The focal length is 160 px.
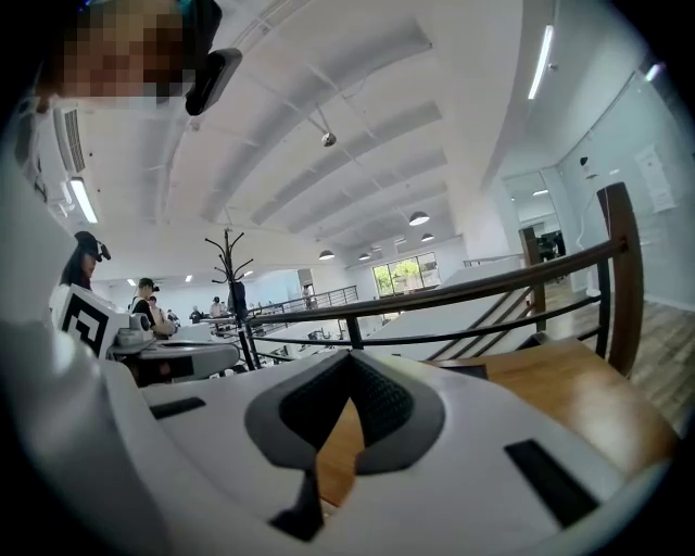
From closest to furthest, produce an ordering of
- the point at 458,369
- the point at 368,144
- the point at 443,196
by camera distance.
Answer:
the point at 458,369, the point at 368,144, the point at 443,196

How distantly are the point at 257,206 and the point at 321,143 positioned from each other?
272.7 centimetres

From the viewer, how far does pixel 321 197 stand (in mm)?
4713

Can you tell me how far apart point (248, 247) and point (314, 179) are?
3259 millimetres

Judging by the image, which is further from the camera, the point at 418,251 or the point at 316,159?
the point at 418,251

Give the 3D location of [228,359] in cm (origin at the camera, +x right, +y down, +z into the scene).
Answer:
(-12.0, 8.8, 13.2)

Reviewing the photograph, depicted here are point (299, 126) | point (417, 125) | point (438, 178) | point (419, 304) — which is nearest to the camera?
point (419, 304)

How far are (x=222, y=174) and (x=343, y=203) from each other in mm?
3494

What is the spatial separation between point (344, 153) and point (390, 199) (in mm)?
2565

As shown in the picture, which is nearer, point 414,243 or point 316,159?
point 316,159

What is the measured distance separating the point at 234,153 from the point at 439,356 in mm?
4951

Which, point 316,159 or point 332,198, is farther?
point 332,198

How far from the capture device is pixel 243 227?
15.271 ft

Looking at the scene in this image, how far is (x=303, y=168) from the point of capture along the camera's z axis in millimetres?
3394

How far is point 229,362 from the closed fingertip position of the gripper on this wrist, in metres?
0.121

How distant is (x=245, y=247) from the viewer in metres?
5.041

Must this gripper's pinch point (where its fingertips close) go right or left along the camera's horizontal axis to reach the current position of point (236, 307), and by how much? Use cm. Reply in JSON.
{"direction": "left", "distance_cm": 84.8}

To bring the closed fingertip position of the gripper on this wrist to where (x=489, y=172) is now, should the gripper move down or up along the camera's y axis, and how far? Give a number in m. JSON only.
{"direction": "up", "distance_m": 1.485}

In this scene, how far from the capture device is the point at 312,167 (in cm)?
345.3

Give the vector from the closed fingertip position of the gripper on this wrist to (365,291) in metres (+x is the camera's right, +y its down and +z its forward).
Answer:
(0.764, 0.801, 7.051)

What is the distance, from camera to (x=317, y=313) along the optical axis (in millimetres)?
1094

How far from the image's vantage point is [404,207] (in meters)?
5.537

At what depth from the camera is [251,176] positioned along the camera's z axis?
3083mm

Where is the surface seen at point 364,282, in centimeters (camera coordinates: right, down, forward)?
(70.9, 47.0, 717.2)

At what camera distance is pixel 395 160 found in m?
3.541

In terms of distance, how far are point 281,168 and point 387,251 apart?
4.913 m

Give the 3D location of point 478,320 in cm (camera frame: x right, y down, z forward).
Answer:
(172.0, 64.5, 179.1)
